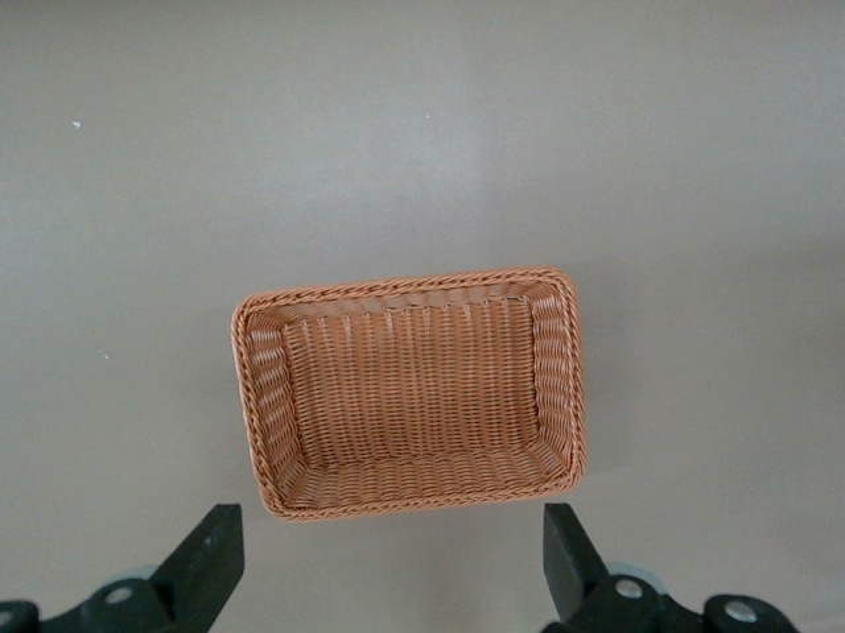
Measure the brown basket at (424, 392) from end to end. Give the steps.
Physical size ≈ 34.3 cm
Edges: (245, 410), (581, 376)
Size in the image = √((581 − 245)² + (410 − 376)²) = 338 px
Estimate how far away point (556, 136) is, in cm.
54.0
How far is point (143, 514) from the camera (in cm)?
58.7
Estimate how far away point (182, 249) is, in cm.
54.3
